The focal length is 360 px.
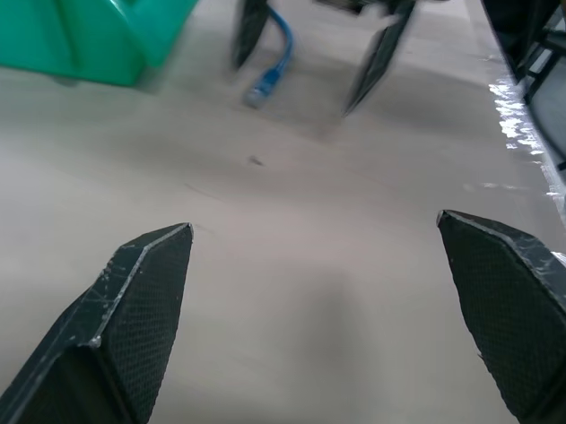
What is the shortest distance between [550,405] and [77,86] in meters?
0.255

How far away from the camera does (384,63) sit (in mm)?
195

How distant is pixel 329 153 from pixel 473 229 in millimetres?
124

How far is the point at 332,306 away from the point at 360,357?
2.2cm

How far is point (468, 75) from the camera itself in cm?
28.3

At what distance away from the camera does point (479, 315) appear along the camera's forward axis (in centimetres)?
8.1

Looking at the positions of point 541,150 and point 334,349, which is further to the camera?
point 541,150

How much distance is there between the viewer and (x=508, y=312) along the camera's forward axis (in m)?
0.069

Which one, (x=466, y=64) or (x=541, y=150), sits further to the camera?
(x=466, y=64)

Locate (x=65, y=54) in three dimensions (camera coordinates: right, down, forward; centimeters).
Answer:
(-12.6, -9.2, 20.4)

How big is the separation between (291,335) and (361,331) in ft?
0.081

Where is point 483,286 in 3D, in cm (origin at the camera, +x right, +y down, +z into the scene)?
(4.5, 1.7, 7.8)

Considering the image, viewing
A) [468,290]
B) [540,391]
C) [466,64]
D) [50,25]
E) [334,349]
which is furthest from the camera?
[466,64]

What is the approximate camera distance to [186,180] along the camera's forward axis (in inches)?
6.93

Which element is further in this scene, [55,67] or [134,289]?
[55,67]

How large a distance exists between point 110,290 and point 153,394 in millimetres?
26

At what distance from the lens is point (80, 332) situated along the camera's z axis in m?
0.056

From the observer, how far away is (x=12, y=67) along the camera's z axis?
0.218 metres

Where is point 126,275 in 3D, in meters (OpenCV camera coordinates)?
(-0.029, 0.012, 0.065)

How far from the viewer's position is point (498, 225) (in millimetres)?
79

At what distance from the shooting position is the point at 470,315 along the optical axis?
86mm

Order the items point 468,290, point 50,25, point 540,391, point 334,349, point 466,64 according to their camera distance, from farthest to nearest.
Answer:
point 466,64 → point 50,25 → point 334,349 → point 468,290 → point 540,391
